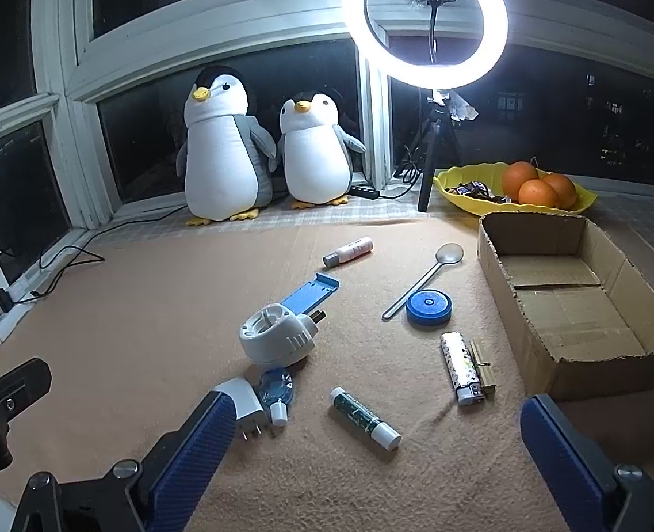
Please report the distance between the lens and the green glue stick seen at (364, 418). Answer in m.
0.255 m
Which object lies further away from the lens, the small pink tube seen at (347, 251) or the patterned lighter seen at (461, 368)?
the small pink tube
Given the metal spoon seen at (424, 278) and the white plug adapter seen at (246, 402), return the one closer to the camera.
the white plug adapter
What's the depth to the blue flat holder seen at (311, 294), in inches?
16.5 in
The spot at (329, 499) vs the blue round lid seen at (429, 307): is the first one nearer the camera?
yes
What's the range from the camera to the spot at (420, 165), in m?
0.692 m
